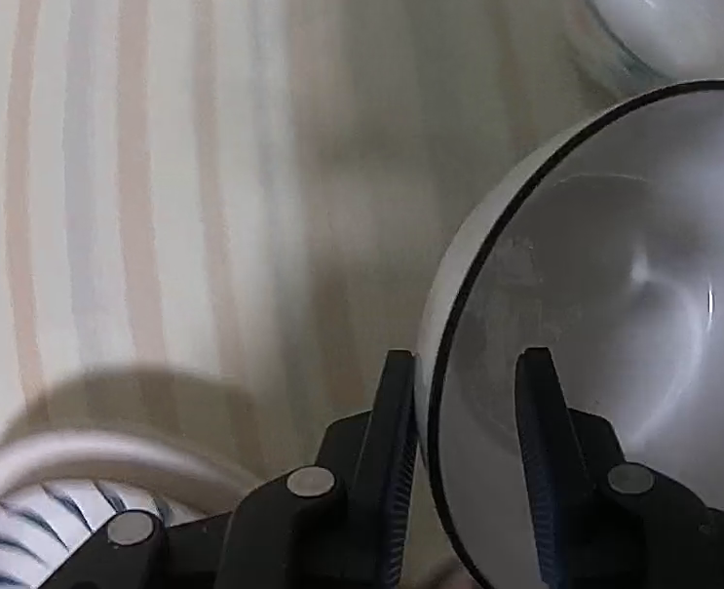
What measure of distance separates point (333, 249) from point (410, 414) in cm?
14.9

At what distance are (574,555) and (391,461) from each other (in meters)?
0.03

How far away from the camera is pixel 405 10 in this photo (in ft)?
0.81

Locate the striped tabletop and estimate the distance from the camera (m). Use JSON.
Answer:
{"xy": [70, 153], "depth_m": 0.242}

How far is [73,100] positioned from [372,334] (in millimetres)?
172

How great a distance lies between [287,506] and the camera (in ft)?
0.25

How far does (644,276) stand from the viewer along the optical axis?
0.15 metres

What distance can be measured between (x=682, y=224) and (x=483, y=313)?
60 mm

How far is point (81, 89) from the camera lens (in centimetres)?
24.3

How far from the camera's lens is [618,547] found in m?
0.07

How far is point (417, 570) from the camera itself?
0.24 meters

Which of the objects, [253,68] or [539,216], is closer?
[539,216]

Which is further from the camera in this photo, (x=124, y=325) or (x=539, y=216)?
(x=124, y=325)

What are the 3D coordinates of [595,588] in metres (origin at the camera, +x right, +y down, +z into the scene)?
(0.028, 0.039, 0.067)

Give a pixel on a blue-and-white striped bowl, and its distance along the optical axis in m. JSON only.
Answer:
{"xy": [50, 531], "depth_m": 0.216}

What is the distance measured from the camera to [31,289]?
0.24 meters

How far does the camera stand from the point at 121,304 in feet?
0.79

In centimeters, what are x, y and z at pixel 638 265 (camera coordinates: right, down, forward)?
(7.5, -0.7, 15.1)
